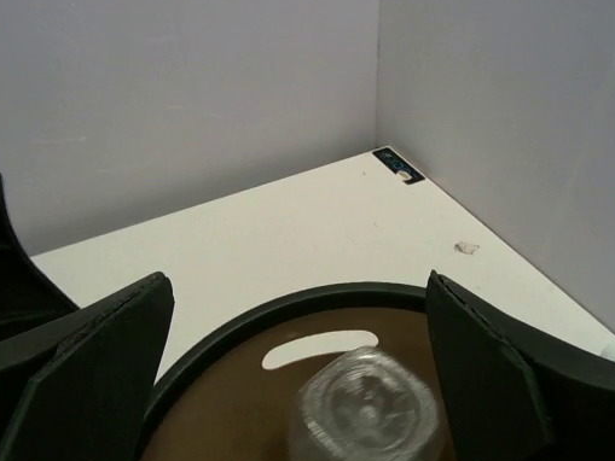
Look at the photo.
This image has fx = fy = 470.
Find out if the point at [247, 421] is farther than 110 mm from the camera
Yes.
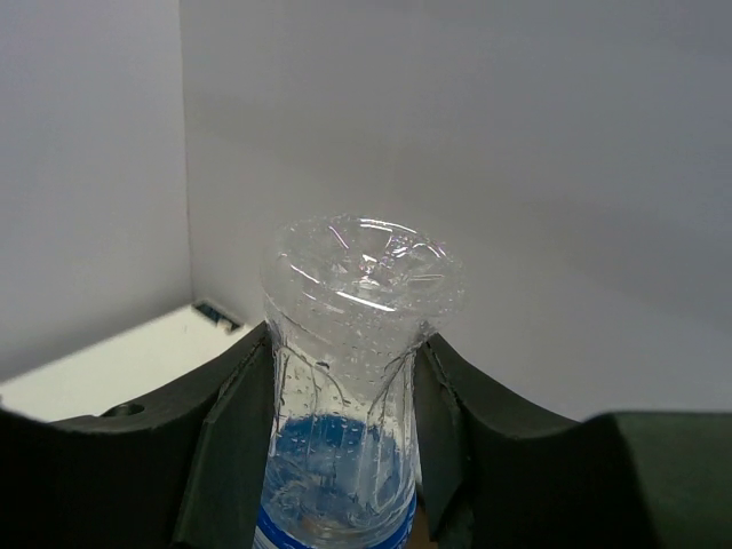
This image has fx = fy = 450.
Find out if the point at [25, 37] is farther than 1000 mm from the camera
No.
